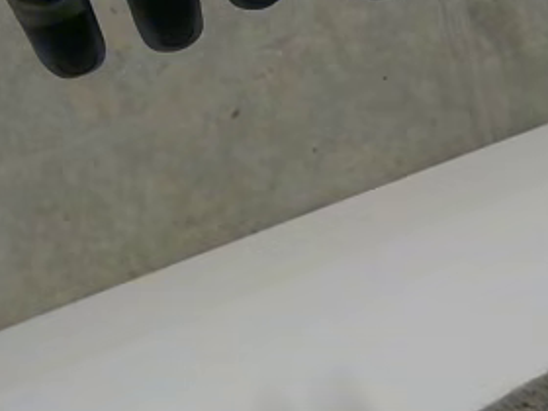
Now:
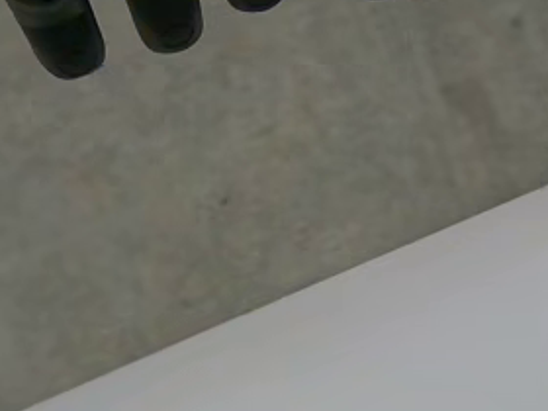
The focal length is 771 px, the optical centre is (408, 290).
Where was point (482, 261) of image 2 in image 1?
[506, 184]
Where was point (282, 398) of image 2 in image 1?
[298, 309]
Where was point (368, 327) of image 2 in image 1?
[388, 244]
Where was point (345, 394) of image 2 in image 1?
[367, 305]
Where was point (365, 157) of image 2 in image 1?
[383, 76]
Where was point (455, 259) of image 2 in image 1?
[476, 183]
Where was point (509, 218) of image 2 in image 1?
[532, 146]
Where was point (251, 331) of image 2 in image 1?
[260, 250]
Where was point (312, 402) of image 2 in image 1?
[331, 312]
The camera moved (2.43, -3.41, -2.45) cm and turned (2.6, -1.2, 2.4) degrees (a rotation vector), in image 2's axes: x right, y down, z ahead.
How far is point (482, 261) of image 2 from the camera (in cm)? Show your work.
In image 1: (506, 184)
Lens distortion: small
Without the rotation = (506, 184) rotated by (-2.6, 1.2, -2.4) degrees = (518, 215)
Shift in y = 215 - 261 = -46 px
Pixels from centre = 215 - 290 = -75 px
Depth = (focal length * move down - pixels from centre * move ahead) / shift = (771 * (-3.41) - (-75) * (-2.45)) / (-46) = (-2629.11 - 183.75) / (-46) = -2812.86 / (-46) = 61.1 cm
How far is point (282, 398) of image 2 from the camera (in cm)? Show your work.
In image 1: (298, 309)
Lens distortion: small
Without the rotation = (298, 309) rotated by (-2.6, 1.2, -2.4) degrees = (316, 348)
Shift in y = 348 - 398 = -50 px
Pixels from centre = 348 - 290 = 58 px
Depth = (focal length * move down - pixels from centre * move ahead) / shift = (771 * (-3.41) - 58 * (-2.45)) / (-50) = (-2629.11 - (-142.1)) / (-50) = -2487.01 / (-50) = 49.7 cm
